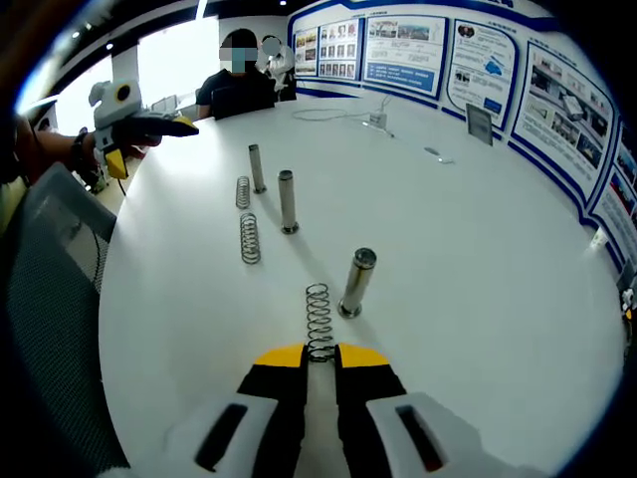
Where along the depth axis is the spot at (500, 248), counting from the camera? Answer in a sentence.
The depth of the spot at (500, 248) is 7.4 inches.
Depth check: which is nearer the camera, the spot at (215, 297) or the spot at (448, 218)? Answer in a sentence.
Of the spot at (215, 297) and the spot at (448, 218), the camera is closer to the spot at (215, 297).
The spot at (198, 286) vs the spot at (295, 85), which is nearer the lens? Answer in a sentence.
Of the spot at (198, 286) and the spot at (295, 85), the camera is closer to the spot at (198, 286).
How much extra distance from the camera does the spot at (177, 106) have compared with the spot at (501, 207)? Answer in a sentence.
Seen from the camera, the spot at (177, 106) lies further off than the spot at (501, 207) by about 63.7 inches.
